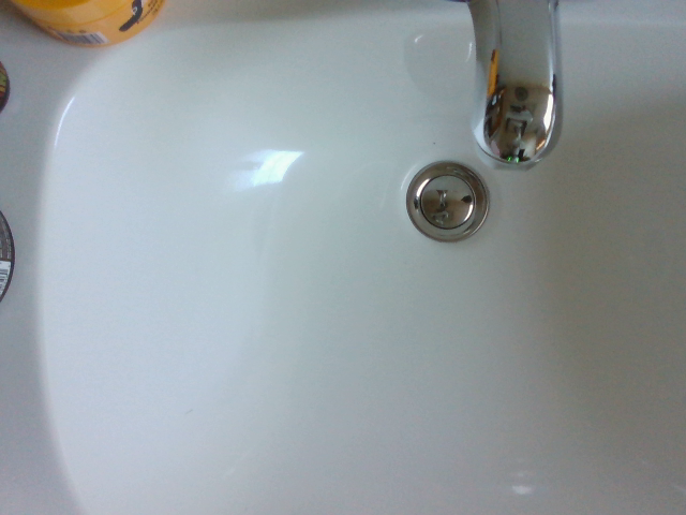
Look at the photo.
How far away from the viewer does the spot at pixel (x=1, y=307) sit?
roughly 0.323 m
